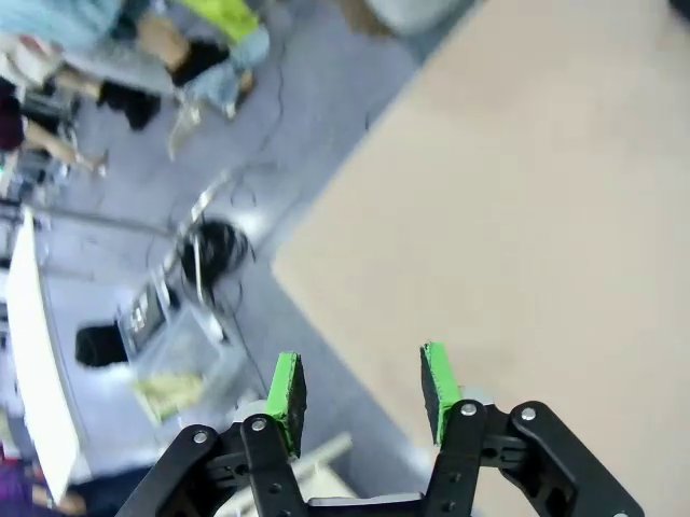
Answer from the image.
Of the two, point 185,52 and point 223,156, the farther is point 223,156.
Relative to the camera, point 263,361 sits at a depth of 1.65 m.
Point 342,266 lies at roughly 0.43 m from the camera.
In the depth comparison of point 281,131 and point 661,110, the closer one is point 661,110.
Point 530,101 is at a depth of 0.34 m.
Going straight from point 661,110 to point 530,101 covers 0.14 m.
